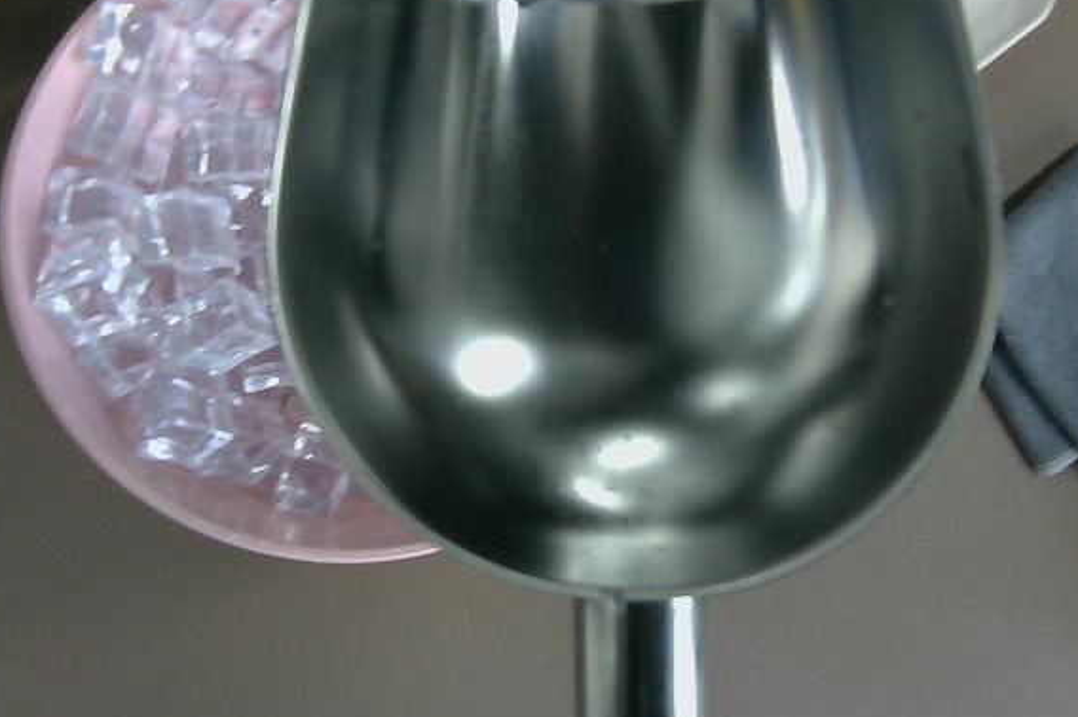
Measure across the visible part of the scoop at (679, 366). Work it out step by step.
Real size ≈ 9.5 cm
Edge pixels: (295, 366), (980, 366)
Size in pixels = 980 − 295 = 685 px
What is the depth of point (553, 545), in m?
0.12
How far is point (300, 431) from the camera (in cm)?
27.2
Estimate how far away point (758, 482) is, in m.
0.13
